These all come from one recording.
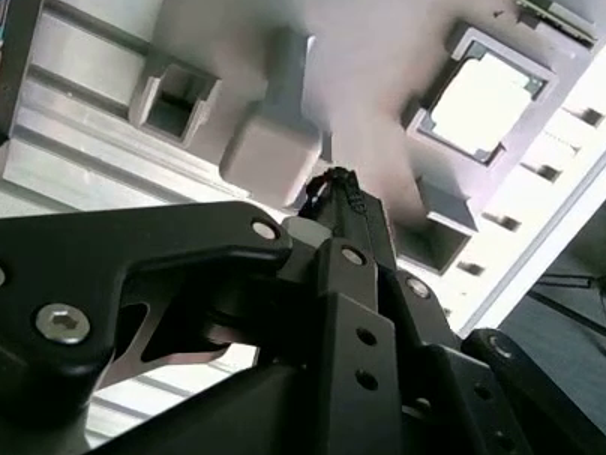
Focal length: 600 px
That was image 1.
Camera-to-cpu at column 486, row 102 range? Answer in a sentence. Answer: The camera is 32.0 centimeters from the cpu at column 486, row 102.
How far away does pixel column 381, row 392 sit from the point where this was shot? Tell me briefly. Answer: About 8.5 centimeters from the camera.
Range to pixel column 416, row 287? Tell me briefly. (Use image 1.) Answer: It's 12.9 centimeters away.
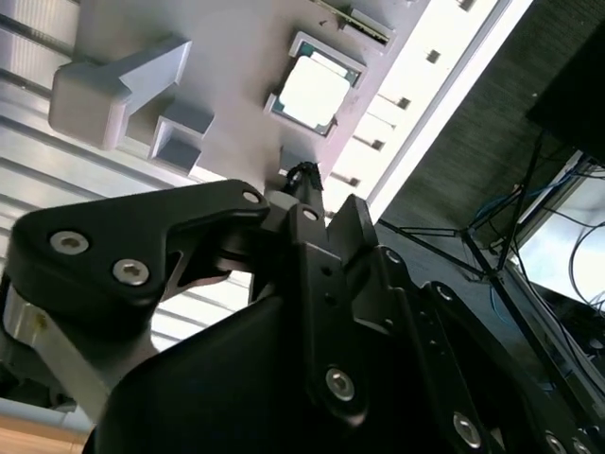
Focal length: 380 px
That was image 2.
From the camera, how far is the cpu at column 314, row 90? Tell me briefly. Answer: 27.6 centimeters from the camera.
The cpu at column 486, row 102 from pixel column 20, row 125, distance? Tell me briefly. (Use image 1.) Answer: Straight line: 26.9 centimeters.
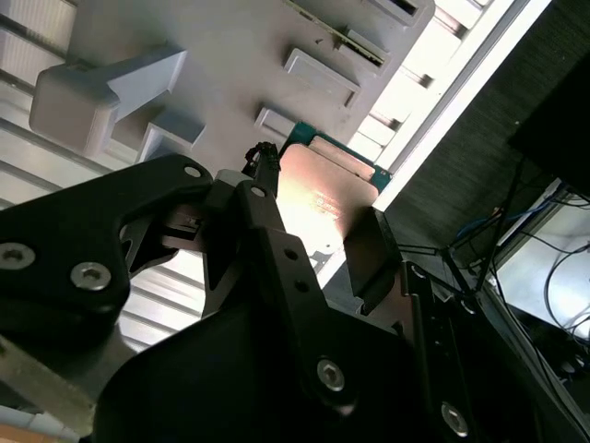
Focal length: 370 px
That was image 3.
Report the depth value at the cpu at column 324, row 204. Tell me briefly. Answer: It's roughly 15.6 centimeters from the lens.
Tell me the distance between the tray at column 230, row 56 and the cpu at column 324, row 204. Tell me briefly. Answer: Estimated: 16.9 centimeters.
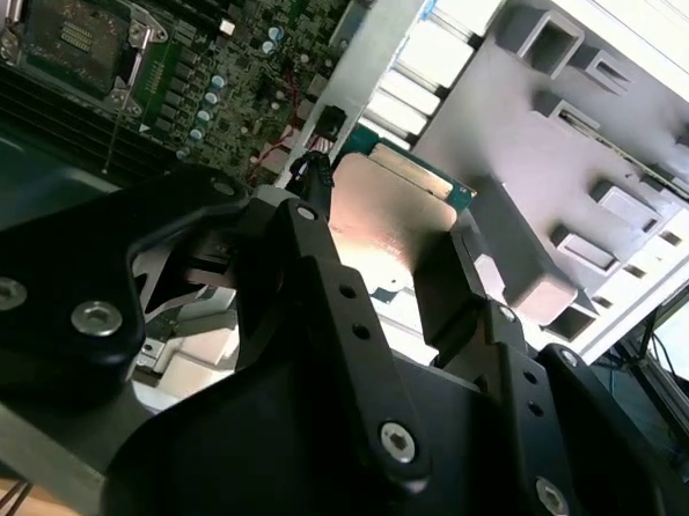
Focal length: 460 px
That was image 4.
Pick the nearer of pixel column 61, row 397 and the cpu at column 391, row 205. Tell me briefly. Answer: It's pixel column 61, row 397.
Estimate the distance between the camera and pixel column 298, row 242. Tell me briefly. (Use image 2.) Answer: Around 10.5 centimeters.
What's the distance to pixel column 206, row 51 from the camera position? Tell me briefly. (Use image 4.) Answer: Around 29.7 centimeters.
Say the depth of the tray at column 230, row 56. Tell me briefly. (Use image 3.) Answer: About 26.7 centimeters from the camera.
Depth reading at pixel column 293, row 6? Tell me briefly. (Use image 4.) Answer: Looks like 28.3 centimeters.
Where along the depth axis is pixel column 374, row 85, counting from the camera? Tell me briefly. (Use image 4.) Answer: Somewhere near 16.4 centimeters.
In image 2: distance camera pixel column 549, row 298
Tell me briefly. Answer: 147.7 centimeters.
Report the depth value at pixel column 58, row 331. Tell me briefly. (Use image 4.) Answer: Estimated at 6.2 centimeters.
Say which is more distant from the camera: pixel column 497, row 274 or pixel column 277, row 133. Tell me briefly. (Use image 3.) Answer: Pixel column 497, row 274 lies farther out.
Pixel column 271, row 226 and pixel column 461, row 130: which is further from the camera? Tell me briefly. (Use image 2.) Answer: Probably pixel column 461, row 130.
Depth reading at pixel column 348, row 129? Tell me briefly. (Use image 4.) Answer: 17.3 centimeters from the camera.
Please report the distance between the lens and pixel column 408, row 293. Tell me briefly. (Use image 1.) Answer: 12.5 centimeters from the camera.
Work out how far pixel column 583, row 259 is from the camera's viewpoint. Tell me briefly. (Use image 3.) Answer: Close to 124.1 centimeters.
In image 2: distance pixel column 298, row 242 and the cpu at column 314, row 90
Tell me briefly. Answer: Approximately 20.0 centimeters.
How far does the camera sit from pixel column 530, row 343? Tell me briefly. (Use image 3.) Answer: Estimated at 104.0 centimeters.
